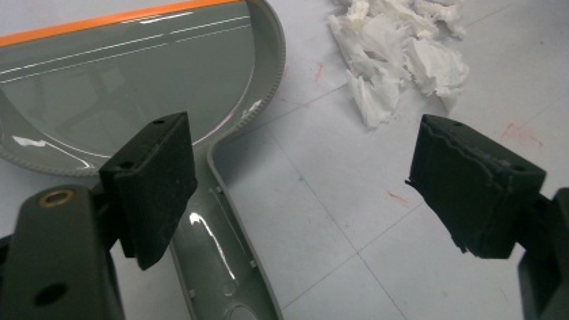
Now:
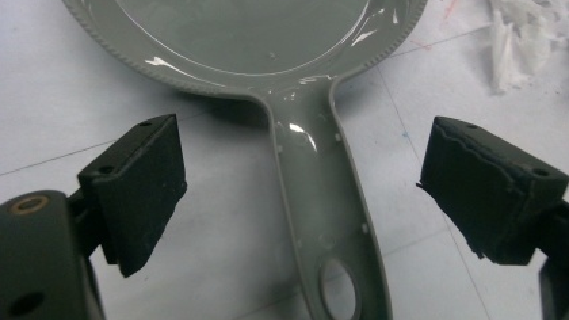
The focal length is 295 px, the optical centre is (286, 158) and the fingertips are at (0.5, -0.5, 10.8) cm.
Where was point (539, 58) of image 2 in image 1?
[392, 97]
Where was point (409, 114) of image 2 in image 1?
[302, 161]
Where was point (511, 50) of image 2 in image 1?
[370, 96]
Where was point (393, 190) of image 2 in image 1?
[299, 229]
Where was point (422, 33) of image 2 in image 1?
[299, 95]
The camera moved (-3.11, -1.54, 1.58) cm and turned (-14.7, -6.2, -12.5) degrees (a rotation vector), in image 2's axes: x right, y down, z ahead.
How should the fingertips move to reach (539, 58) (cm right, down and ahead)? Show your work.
Same point in image 1: (392, 97)
Lens distortion: small
Without the rotation = (392, 97) rotated by (14.7, 6.2, 12.5) degrees = (462, 40)
Shift in x = 462 - 539 = -77 px
Pixels from centre = 462 - 286 = 176 px
Depth = (focal length * move right - pixels from centre * move ahead) / shift = (295 * (-3.11) - 176 * 1.58) / (-77) = (-917.45 - 278.08) / (-77) = -1195.53 / (-77) = 15.5 cm
Right of the camera ≈ 13.5 cm
Down from the camera ≈ -5.3 cm
From the fingertips = (right, down, depth) - fingertips = (13.5, -5.3, 15.5) - (0.5, -0.5, 10.8) = (13.0, -4.8, 4.7) cm
Between the fingers? no
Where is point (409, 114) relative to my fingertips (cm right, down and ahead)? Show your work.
Same point in image 1: (302, 161)
Lens distortion: small
Without the rotation = (302, 161) rotated by (14.7, 6.2, 12.5) degrees = (343, 91)
Shift in x = 343 - 409 = -66 px
Pixels from centre = 343 - 286 = 57 px
Depth = (focal length * move right - pixels from centre * move ahead) / shift = (295 * (-3.11) - 57 * 1.58) / (-66) = (-917.45 - 90.06) / (-66) = -1007.51 / (-66) = 15.3 cm
Right of the camera = (x - centre x) * depth / focal length = (409 - 286) * 15.3 / 295 = 6.4 cm
Down from the camera = (y - centre y) * depth / focal length = (114 - 158) * 15.3 / 295 = -2.3 cm
From the fingertips = (right, down, depth) - fingertips = (6.4, -2.3, 15.3) - (0.5, -0.5, 10.8) = (5.9, -1.8, 4.5) cm
Between the fingers? no
